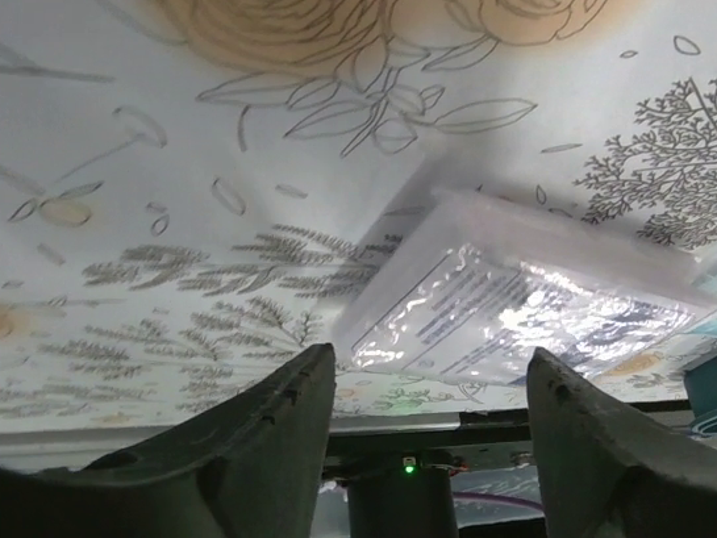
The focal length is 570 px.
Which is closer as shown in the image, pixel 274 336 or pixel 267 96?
pixel 267 96

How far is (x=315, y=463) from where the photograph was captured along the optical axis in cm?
12.6

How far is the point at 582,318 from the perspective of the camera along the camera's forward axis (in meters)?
0.153

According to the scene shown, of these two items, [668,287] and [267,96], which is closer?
[267,96]

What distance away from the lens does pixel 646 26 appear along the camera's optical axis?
96mm

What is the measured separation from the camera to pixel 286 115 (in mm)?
111

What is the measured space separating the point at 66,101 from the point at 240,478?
0.072 metres

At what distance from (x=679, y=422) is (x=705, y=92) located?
1.095 feet

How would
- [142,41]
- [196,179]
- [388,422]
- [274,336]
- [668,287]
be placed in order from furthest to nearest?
[388,422] > [274,336] > [668,287] > [196,179] > [142,41]

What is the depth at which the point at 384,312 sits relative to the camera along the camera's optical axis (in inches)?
5.98

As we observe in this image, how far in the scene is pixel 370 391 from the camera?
0.835ft

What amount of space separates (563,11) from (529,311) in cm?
7.7

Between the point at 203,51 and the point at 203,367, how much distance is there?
140 mm

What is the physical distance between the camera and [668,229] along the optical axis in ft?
0.512

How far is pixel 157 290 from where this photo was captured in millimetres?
164

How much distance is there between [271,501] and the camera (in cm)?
9.4

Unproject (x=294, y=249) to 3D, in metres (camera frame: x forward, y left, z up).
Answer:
(0.151, 0.016, 0.005)

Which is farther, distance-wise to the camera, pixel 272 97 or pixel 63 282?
pixel 63 282

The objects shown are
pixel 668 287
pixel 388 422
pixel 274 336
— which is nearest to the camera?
pixel 668 287

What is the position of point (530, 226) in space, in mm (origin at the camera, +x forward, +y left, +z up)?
(134, -42, 10)

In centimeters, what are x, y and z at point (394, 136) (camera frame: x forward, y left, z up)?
(11.7, -0.8, 2.7)

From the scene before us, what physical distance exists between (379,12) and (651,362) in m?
0.234
